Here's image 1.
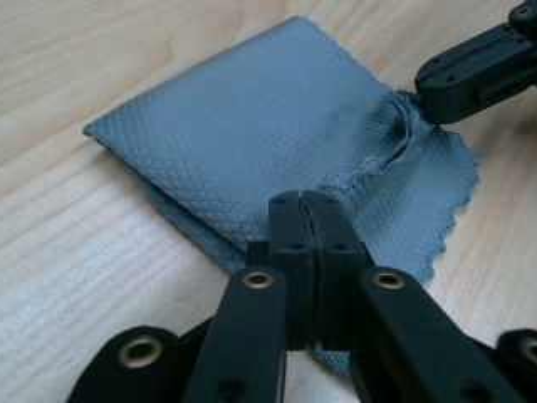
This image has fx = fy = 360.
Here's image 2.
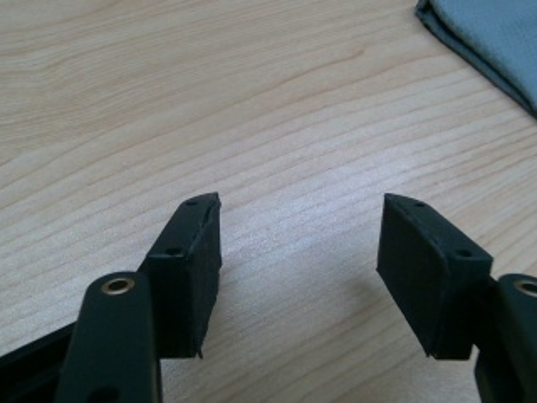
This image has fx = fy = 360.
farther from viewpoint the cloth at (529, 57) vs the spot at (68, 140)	cloth at (529, 57)
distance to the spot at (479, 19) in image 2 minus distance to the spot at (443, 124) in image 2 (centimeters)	4.1
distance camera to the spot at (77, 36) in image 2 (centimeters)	17.1
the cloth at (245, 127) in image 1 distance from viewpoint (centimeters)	13.5
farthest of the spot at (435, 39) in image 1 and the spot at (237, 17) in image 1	spot at (435, 39) in image 1
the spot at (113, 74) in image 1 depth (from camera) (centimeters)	15.4
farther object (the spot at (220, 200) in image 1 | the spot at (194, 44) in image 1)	spot at (194, 44) in image 1
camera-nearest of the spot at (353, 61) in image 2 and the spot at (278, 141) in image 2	spot at (278, 141) in image 2
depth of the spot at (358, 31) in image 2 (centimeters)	18.5
